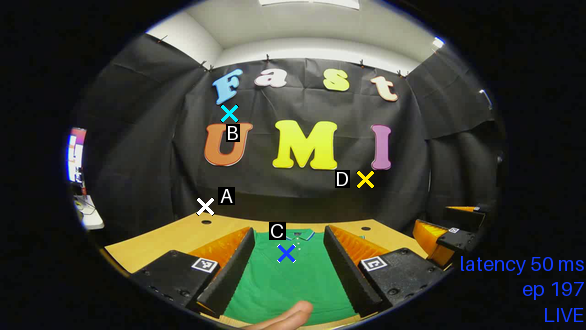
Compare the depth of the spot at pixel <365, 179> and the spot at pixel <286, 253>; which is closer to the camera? spot at pixel <286, 253>
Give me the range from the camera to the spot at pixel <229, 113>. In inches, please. 30.8
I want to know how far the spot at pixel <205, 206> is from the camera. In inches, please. 28.7
